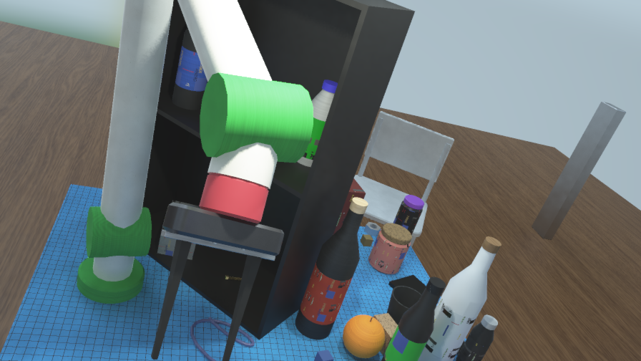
The nut located at 372,228 appears at a camera distance of 145.6 cm.
Along the camera's viewing axis, the bottle located at 460,306 is 97.9 cm out.
From where the picture was taken, pixel 59,314 is about 89.8 cm away.
The depth of pixel 321,283 is 97.7 cm.
